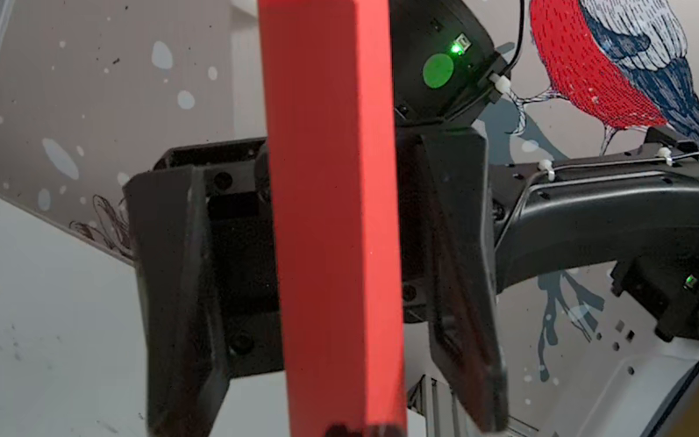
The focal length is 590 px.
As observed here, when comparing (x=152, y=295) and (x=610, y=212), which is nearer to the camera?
(x=152, y=295)

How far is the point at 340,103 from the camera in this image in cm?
8.5

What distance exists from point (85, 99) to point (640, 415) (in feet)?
2.37

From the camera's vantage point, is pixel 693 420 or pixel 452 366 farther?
pixel 693 420

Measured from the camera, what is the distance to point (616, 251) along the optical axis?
0.35 meters

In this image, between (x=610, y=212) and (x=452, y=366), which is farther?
(x=610, y=212)

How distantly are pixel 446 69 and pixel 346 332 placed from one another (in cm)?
15.8

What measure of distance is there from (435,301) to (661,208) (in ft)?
0.82

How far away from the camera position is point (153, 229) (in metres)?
0.15

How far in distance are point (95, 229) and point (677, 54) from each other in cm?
80.9

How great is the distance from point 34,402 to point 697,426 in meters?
0.88

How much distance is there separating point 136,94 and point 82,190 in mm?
158

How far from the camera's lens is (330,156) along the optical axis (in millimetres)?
88

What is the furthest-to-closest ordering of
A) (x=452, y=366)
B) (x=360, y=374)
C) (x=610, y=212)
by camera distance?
(x=610, y=212) → (x=452, y=366) → (x=360, y=374)

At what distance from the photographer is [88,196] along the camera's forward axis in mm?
848

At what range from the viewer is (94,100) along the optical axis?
79.5 centimetres

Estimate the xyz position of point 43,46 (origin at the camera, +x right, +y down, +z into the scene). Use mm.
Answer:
(-406, -217, 775)

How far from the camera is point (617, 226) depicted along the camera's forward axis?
34.2 cm

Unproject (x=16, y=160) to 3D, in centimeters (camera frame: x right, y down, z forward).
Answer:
(-46.4, -8.1, 84.1)

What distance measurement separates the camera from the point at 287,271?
0.10m

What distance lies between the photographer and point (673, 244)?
1.193 feet

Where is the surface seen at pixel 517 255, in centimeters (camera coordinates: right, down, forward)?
(9.0, 1.7, 32.2)

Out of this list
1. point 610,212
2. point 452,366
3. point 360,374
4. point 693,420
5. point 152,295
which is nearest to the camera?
point 360,374
